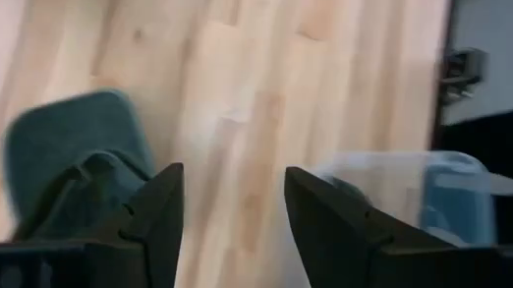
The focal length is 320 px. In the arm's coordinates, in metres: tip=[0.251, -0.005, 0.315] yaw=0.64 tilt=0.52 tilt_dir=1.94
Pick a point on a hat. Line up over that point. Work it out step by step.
Hat: pixel (81, 154)
Where the gripper would land: (183, 175)
Offset right in the image ≈ -0.126 m
Offset up in the image ≈ 0.025 m
Image right, in the arm's axes = (cos(yaw), sin(yaw)) = (cos(0.64), sin(0.64)) = (0.802, 0.597)
Image up, in the arm's axes = (-sin(yaw), cos(yaw)) = (-0.597, 0.802)
Move = offset right · image right + offset up · image up = -0.126 · (0.802, 0.597) + 0.025 · (-0.597, 0.802) = (-0.116, -0.055) m
Goal = tip + move = (0.251, -0.005) + (-0.116, -0.055) = (0.135, -0.060) m
Length of the move = √((-0.116)² + (-0.055)²) = 0.128 m
Lined up before the move (within 0.02 m)? 0.128 ≥ 0.02, so no
